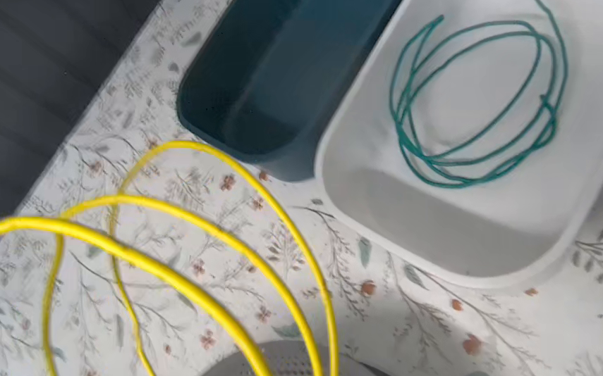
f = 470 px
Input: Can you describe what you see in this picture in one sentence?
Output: A looped yellow cable is in front of a floral-patterned surface that holds a dark teal bin and a white bin with a coiled green cable inside.
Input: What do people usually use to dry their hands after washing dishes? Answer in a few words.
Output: A towel
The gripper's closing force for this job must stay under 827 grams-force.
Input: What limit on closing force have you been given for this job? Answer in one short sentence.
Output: My closing force must stay under 827 grams-force.
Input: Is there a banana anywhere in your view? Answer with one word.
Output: No
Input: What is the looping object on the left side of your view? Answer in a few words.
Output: A yellow cable
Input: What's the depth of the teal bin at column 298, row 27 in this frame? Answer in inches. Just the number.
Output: 18.9
